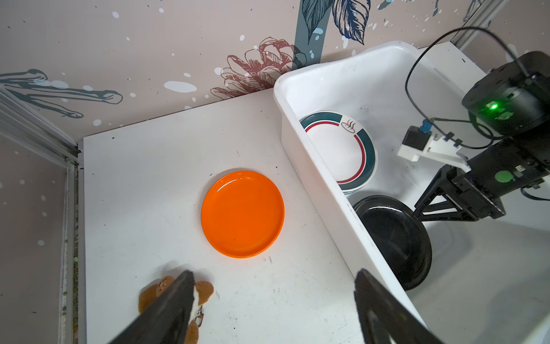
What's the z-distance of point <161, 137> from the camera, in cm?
42.8 cm
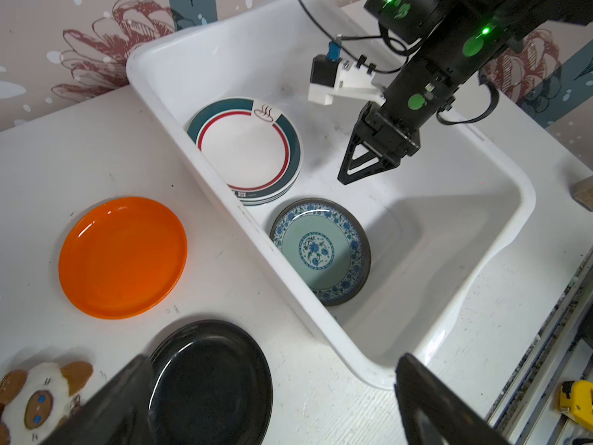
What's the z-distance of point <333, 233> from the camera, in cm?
42.1 cm
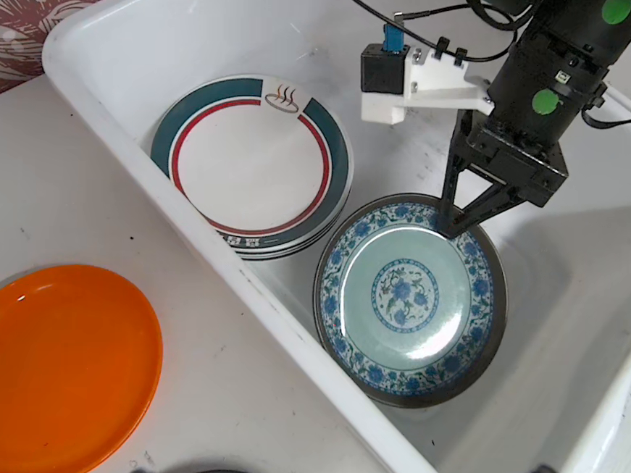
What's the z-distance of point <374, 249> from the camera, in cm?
38.9 cm
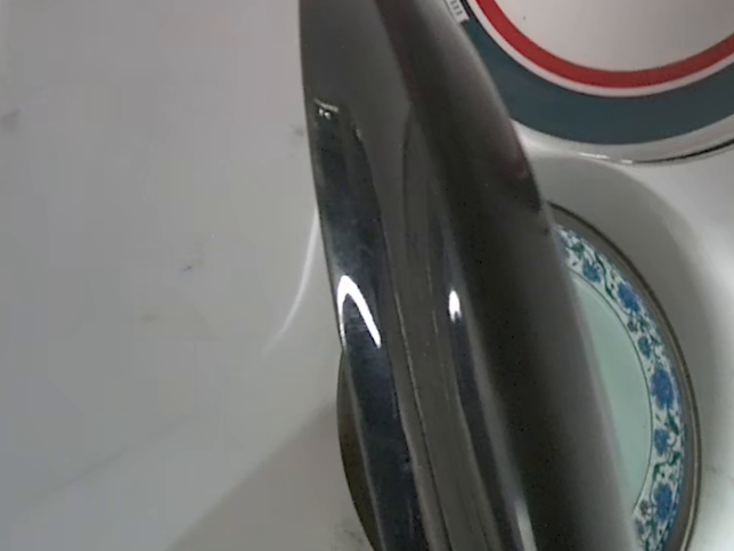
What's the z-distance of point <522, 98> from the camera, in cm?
24.3 cm
